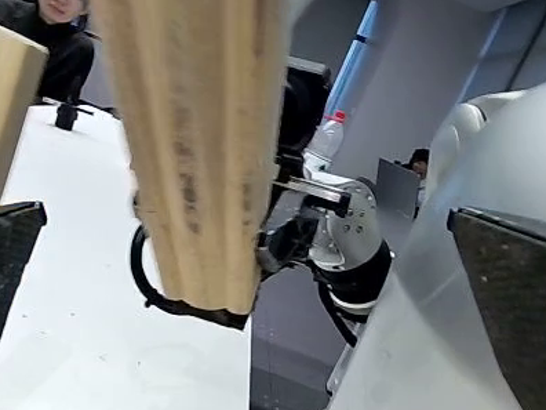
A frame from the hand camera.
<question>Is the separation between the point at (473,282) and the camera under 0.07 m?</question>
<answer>no</answer>
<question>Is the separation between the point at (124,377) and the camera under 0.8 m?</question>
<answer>yes</answer>
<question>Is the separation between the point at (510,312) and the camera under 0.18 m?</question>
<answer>yes</answer>
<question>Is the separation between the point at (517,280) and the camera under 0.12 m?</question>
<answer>yes</answer>
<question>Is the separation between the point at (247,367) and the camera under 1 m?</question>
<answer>yes</answer>
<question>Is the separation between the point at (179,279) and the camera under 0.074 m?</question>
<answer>no</answer>
